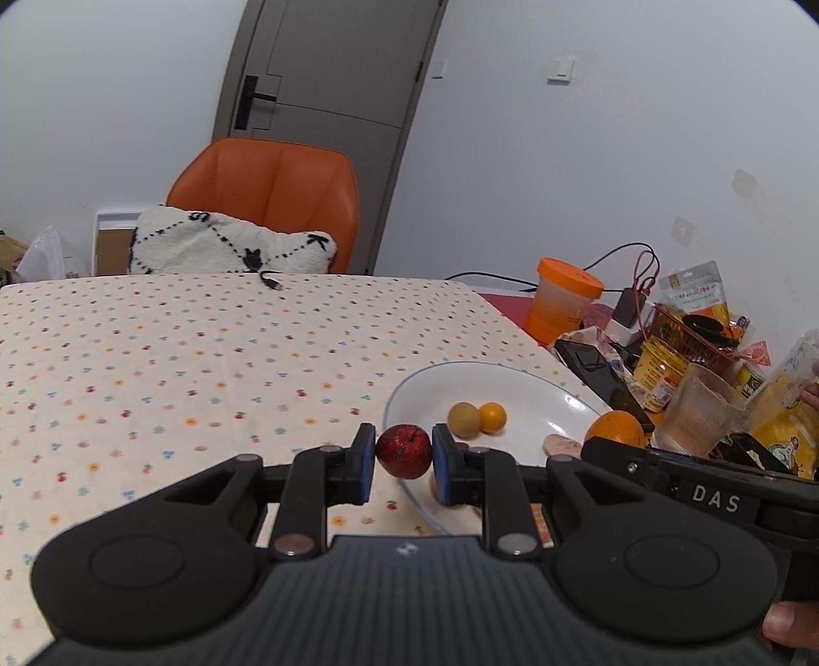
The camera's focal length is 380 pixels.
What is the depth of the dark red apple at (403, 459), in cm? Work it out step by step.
Actual size ≈ 2.1 cm
Endpoints: (403, 424), (403, 479)
Apparent size = 479 - 424 = 55 px
Distance = focal length * actual size / apparent size = 380 * 2.1 / 55 = 14.5 cm
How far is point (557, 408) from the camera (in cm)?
32.3
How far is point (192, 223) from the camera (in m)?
0.694
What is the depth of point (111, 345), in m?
0.271
